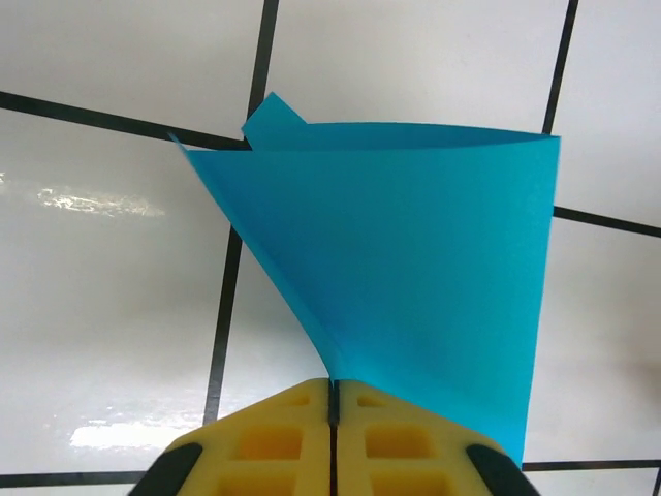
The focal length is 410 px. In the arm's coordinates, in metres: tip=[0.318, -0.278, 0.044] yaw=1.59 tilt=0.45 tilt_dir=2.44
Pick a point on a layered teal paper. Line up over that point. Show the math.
Layered teal paper: at (398, 235)
Going straight down, the gripper lands at: (298, 345)
Error right in the picture ≈ 0.031 m
Error up in the picture ≈ 0.034 m
Picture right, in the arm's axes = (cos(yaw), sin(yaw)) = (cos(1.59), sin(1.59)) = (-0.019, 1.000)
Picture up, in the arm's axes = (-sin(yaw), cos(yaw)) = (-1.000, -0.019)
Move = error right · picture right + error up · picture up = 0.031 · (-0.019, 1.000) + 0.034 · (-1.000, -0.019) = (-0.035, 0.030) m
Target = tip + move = (0.318, -0.278) + (-0.035, 0.030) = (0.283, -0.248) m
Length of the move = √((-0.035)² + 0.030²) = 0.046 m
Lined up before moving (within 0.02 m)? 0.046 ≥ 0.02, so no
